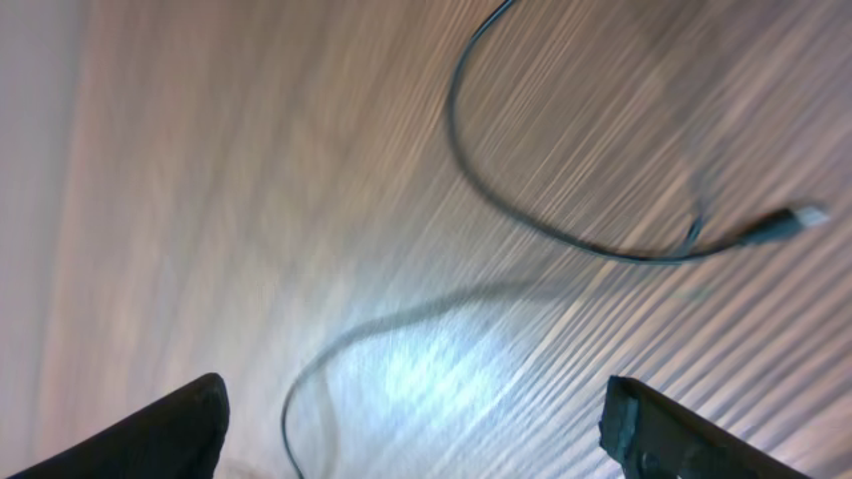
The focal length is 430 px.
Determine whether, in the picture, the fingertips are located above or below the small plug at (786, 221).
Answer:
Below.
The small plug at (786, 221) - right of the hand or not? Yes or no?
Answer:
Yes.
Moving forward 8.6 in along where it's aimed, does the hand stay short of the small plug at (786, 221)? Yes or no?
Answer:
No.
